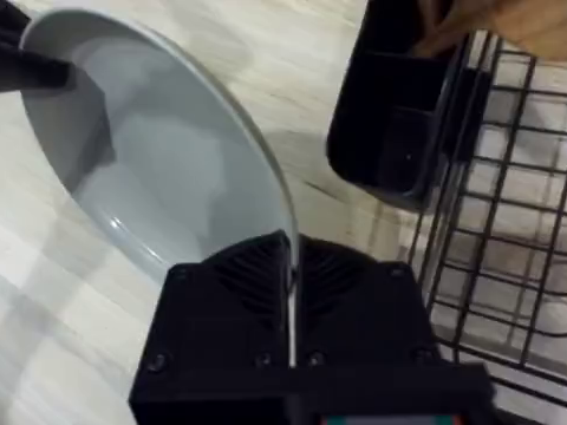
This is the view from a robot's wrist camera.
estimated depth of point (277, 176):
17cm
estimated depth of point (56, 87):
20cm
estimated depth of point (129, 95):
21cm
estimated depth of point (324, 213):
36cm
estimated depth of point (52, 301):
44cm
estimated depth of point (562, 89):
32cm
